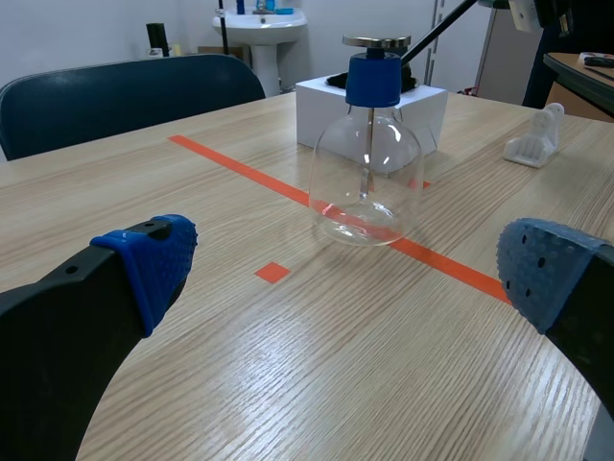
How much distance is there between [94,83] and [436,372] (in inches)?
23.97

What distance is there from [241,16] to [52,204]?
7.837ft

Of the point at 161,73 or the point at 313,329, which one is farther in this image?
the point at 161,73

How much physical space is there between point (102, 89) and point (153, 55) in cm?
137.4

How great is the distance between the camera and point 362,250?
12.26 inches

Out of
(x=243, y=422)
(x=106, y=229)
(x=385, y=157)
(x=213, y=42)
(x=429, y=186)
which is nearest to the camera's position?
(x=243, y=422)

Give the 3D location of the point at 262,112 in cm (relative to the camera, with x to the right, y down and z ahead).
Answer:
(-8.1, -21.0, 63.7)

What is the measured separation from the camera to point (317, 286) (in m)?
0.274

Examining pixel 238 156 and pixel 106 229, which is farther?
pixel 238 156

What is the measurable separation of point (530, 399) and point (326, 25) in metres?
2.756

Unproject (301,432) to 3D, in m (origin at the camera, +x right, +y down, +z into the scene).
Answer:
(-0.004, 0.096, 0.184)

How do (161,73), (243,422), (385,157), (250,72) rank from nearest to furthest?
(243,422)
(385,157)
(161,73)
(250,72)

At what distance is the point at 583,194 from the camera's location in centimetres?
40.2

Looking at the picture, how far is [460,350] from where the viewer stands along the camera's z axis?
22.7 cm

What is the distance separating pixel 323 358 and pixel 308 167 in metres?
0.276

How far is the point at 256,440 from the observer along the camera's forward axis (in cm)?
18.1

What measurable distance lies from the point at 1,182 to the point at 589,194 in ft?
2.087

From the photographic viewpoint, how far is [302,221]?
1.143 ft

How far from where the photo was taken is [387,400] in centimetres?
19.9

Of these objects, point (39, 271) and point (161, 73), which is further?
point (161, 73)

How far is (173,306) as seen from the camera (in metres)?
0.253

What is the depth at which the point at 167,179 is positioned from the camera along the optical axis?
0.418 metres

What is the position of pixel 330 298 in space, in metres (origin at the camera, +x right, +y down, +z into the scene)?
(0.014, 0.042, 0.263)
